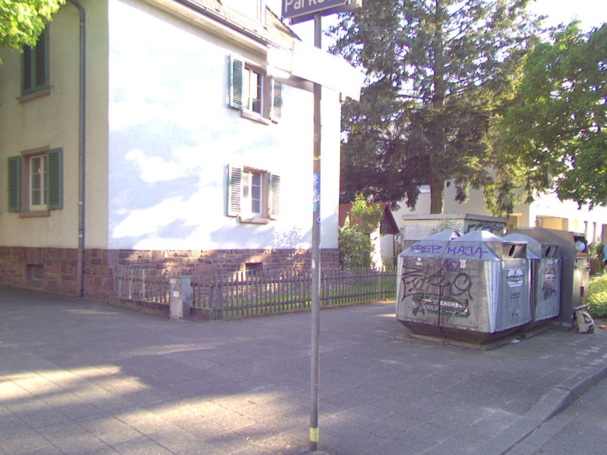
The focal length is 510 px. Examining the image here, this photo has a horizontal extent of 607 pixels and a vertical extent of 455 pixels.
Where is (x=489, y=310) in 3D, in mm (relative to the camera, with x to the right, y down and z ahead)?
(2510, 1090, 7275)

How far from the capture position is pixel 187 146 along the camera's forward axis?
12322 mm

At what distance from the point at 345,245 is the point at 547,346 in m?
12.0

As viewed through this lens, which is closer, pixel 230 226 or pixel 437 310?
pixel 437 310

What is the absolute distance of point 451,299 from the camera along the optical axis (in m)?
7.60

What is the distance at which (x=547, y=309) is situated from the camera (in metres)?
8.87

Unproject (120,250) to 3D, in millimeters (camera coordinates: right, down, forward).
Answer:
(-3878, 457, 10546)

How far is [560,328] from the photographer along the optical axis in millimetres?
9421

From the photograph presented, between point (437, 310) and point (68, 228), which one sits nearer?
point (437, 310)

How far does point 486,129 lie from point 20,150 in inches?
835

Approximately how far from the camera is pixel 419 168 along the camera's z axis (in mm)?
29635

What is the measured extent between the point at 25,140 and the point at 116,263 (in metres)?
4.40

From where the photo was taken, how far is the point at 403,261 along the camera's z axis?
319 inches

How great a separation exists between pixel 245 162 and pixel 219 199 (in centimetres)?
147

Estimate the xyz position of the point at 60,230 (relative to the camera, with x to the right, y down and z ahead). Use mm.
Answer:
(-5551, 49, 11291)

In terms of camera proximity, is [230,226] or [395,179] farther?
[395,179]

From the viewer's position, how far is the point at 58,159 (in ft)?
37.0

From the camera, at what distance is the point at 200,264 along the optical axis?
12.6 meters

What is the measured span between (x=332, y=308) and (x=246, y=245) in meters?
4.26

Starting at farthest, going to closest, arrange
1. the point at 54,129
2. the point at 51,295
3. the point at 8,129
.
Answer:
1. the point at 8,129
2. the point at 54,129
3. the point at 51,295

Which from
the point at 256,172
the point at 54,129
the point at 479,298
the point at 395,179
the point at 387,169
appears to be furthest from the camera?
the point at 387,169

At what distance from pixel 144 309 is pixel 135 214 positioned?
7.73 ft

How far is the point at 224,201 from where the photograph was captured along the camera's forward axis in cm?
1344
